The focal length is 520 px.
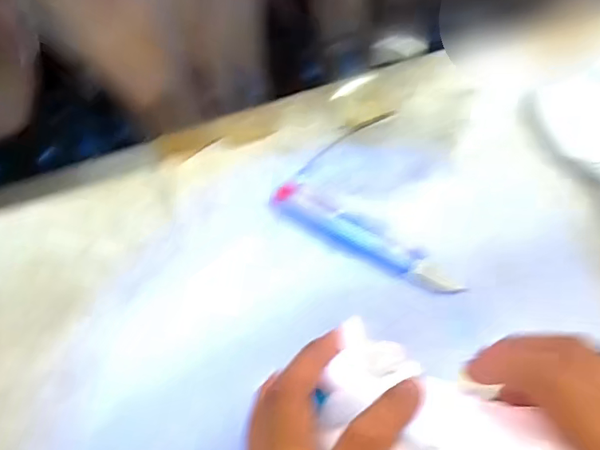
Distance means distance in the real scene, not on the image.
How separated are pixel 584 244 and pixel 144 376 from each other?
36.3 cm

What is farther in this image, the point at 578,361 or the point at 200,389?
the point at 200,389

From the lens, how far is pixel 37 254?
425 mm

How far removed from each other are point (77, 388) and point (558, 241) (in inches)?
15.58

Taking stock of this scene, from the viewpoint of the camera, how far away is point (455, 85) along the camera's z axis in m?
0.477

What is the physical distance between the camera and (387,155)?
17.87 inches

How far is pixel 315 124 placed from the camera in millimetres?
463

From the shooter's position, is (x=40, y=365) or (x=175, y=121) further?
(x=175, y=121)

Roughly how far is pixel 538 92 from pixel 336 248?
0.233 meters

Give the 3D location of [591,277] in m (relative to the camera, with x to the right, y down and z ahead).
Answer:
(0.229, 0.041, 0.417)

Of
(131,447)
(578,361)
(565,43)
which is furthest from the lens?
(565,43)

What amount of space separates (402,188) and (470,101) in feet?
0.354

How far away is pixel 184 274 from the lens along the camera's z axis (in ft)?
1.365

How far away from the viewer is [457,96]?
474 mm

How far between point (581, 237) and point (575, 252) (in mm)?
14

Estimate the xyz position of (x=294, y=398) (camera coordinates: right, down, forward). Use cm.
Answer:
(-0.3, 9.4, 28.1)

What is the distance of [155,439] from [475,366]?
9.37 inches

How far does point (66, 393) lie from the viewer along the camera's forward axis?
387 millimetres

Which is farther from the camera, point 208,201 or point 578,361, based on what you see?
point 208,201

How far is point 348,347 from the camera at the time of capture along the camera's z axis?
31.1cm

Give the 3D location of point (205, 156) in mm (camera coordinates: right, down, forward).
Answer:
(-84, -60, 456)

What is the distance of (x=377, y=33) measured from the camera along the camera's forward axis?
50.6cm

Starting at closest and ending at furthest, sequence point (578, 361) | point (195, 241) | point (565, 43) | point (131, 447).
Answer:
point (578, 361), point (131, 447), point (195, 241), point (565, 43)
